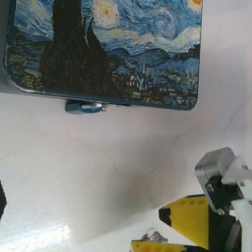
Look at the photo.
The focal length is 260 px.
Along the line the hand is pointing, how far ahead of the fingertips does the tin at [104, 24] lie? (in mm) 109 millimeters
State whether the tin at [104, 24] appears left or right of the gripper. left
